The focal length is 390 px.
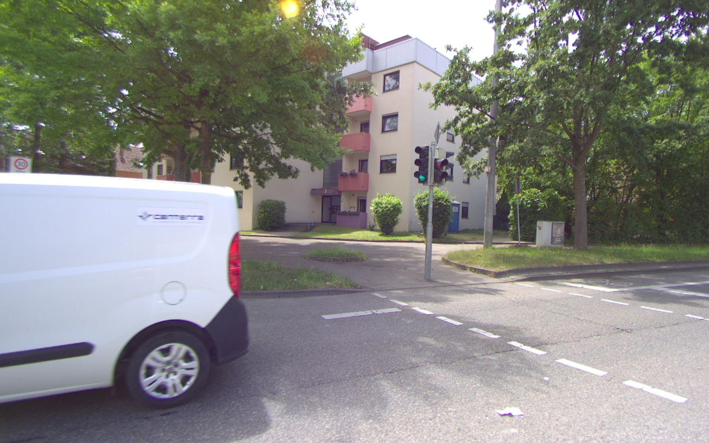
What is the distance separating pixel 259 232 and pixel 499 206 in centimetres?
3245

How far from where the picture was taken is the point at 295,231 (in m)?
3.62

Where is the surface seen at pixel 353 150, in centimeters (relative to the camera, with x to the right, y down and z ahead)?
(-6, -509, 2874)

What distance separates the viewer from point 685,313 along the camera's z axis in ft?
21.3

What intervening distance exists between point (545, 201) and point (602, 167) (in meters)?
6.02

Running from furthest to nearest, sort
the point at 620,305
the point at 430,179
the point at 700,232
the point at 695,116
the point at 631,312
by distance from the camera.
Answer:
the point at 700,232, the point at 695,116, the point at 430,179, the point at 620,305, the point at 631,312

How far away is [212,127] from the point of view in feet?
36.9

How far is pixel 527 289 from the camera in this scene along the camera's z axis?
8.51 m

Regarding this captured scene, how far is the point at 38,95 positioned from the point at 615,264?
15.7m

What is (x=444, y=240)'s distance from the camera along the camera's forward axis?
20.9m

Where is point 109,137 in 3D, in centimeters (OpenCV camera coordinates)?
(-512, -169, 814)

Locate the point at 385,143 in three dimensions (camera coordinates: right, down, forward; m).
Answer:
(2.11, -5.12, 26.40)

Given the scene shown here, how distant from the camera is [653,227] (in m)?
22.5

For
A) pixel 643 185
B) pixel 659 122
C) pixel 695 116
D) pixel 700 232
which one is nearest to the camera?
pixel 659 122

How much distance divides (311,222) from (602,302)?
6.51 meters

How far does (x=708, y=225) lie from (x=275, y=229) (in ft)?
99.8

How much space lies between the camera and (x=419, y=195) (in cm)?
2199

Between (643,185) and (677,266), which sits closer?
(677,266)

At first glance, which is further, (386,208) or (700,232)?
(700,232)

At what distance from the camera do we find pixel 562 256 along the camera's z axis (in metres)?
11.9

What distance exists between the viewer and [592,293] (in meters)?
8.12

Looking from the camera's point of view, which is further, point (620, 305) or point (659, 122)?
point (659, 122)

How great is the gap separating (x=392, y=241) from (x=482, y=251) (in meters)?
7.05
